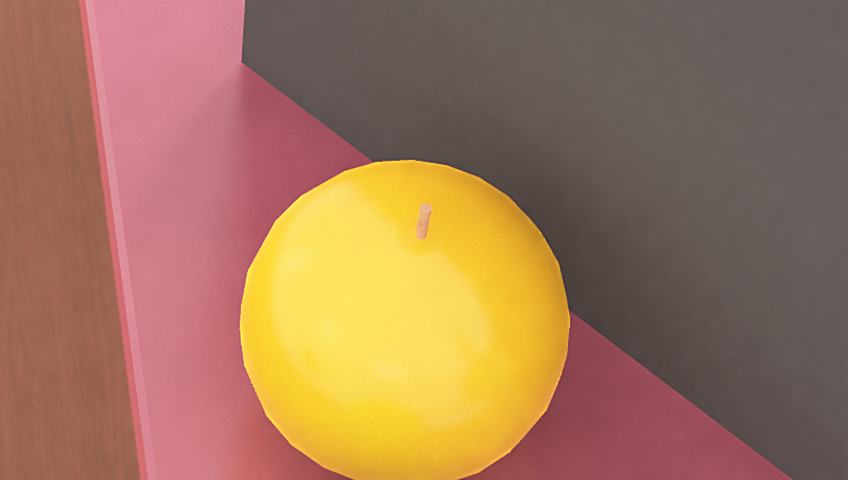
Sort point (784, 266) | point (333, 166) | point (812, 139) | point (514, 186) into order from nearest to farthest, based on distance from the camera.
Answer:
point (812, 139) → point (784, 266) → point (514, 186) → point (333, 166)

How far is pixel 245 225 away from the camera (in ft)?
1.892

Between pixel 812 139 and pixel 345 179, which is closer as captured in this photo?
pixel 812 139

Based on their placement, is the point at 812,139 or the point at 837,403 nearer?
the point at 812,139

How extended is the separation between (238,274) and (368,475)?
8.5 cm

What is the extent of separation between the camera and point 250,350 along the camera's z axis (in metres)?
0.506

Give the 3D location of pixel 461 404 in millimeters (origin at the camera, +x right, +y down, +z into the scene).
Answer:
(8, 36, 488)

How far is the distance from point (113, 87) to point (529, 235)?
14.8 centimetres

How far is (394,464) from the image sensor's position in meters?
0.498

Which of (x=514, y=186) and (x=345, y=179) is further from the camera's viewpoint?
(x=514, y=186)

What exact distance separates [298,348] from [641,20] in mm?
105

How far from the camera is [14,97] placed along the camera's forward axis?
175.4cm

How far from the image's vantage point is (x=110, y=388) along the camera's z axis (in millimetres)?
1606

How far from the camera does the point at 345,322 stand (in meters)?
0.485

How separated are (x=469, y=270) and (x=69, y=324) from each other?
1178 millimetres

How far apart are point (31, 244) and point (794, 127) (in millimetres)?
1260

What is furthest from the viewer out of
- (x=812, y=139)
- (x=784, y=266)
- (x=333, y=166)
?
(x=333, y=166)

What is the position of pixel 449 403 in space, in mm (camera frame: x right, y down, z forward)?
(6, 36, 487)

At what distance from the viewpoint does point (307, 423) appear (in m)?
0.497

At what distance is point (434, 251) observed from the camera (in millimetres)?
490

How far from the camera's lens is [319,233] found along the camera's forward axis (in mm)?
496

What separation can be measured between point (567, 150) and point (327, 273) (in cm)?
7.5

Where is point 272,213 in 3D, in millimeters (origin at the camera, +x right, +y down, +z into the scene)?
(-40, -7, 580)
